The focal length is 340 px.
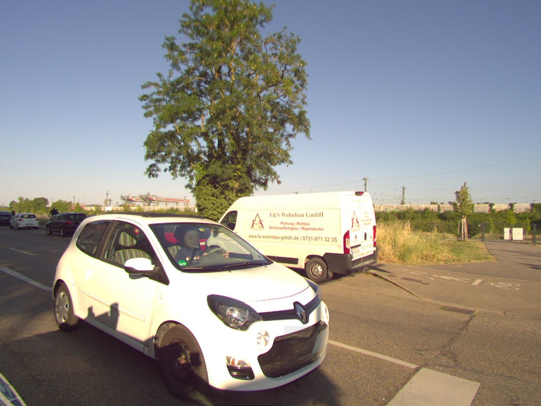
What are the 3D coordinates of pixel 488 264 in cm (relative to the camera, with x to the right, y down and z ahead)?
(846, 232, 1360)

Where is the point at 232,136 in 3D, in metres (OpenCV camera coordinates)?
(-2.33, -3.98, 20.58)

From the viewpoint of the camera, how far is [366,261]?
32.1 ft

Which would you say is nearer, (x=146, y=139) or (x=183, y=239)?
(x=183, y=239)

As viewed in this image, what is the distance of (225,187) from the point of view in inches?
864

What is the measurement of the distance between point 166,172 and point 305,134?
10.4 metres

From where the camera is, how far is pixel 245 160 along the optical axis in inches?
841

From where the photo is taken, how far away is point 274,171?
72.5ft

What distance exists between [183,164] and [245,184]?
6.72m

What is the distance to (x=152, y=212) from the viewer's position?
371 cm

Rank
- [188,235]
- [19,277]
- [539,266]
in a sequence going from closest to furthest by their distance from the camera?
[188,235]
[19,277]
[539,266]

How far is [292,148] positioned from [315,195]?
53.1ft

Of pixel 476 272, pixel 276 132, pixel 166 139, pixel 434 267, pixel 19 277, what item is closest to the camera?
pixel 19 277

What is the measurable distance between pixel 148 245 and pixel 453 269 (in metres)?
10.6

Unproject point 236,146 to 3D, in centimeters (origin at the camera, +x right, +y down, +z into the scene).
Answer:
(-204, -330, 2025)

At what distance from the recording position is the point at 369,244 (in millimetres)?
9893

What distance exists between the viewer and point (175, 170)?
74.7ft

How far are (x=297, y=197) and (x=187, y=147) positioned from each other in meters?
11.4

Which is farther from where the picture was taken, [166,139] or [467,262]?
[166,139]

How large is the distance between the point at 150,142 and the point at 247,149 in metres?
5.61

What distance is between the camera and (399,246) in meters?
13.0

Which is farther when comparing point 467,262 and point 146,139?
point 146,139

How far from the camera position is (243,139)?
22.0 meters
